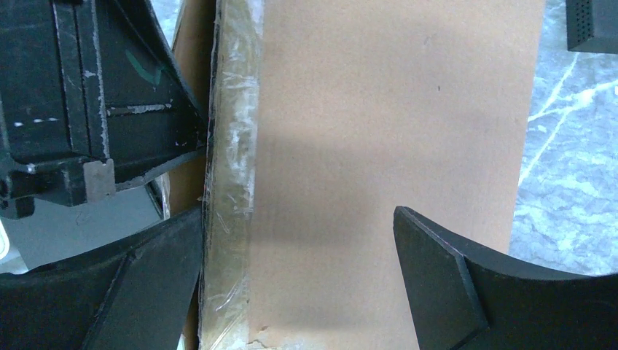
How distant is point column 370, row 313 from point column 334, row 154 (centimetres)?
8.9 cm.
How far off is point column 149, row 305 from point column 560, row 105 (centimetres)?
35.5 cm.
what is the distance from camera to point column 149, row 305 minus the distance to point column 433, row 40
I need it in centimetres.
-7.2 cm.
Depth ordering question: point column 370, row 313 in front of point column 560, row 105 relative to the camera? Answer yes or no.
Yes.
